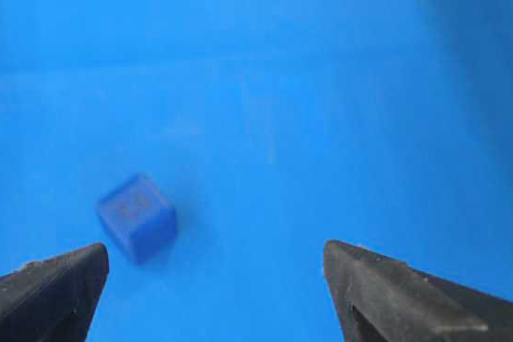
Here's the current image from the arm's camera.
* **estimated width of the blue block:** 0.04 metres
